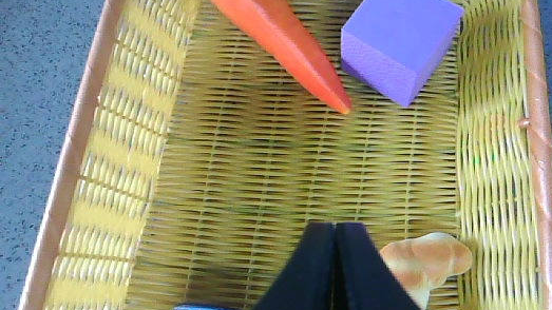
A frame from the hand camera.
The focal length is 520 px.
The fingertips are 25 cm off the table.
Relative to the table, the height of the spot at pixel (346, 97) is 3 cm.
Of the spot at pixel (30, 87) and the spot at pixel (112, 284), the spot at pixel (112, 284) is higher.
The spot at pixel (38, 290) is 8 cm above the table.
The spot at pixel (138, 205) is 3 cm above the table.
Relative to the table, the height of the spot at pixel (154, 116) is 3 cm.
